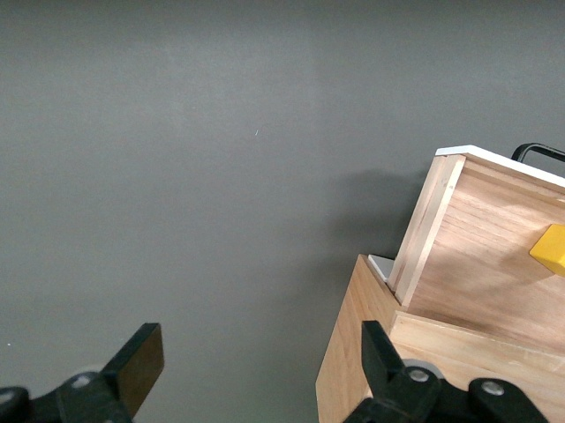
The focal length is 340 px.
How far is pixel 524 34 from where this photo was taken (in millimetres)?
487

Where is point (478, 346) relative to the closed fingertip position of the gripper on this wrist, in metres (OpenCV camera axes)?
(0.216, 0.078, 0.196)

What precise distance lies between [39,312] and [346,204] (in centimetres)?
56.8

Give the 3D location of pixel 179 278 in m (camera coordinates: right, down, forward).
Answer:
(-0.179, 0.107, 0.580)

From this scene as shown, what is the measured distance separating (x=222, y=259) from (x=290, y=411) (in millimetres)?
320

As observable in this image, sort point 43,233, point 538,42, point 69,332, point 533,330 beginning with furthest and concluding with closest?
point 69,332 → point 43,233 → point 538,42 → point 533,330

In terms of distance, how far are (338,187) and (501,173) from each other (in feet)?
0.737

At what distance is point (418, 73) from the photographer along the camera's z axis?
1.645 ft

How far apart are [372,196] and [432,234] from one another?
177 millimetres

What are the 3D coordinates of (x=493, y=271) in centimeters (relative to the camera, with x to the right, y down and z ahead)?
(27.1, 7.4, 44.1)

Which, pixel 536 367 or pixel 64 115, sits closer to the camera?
pixel 536 367

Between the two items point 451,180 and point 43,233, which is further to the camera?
point 43,233

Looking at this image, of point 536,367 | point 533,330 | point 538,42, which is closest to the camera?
point 536,367

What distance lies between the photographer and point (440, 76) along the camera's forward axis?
19.75 inches

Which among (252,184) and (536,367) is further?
(252,184)

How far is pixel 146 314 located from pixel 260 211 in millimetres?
274

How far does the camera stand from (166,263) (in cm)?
57.4

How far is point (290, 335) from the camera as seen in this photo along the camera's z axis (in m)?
0.598

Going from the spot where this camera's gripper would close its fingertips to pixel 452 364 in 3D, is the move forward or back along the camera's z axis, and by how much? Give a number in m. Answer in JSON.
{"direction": "forward", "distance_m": 0.201}

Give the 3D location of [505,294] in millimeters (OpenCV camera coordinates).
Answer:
(290, 105, 447)

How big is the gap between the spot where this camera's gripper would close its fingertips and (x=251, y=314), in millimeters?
443

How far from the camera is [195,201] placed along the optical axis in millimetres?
550

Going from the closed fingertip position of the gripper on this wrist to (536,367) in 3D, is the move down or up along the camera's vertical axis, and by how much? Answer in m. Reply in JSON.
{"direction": "down", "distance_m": 0.102}

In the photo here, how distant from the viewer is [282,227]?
0.557 meters

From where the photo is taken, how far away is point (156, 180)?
0.544 meters

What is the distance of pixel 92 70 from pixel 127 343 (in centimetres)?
51.8

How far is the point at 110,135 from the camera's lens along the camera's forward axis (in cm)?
53.0
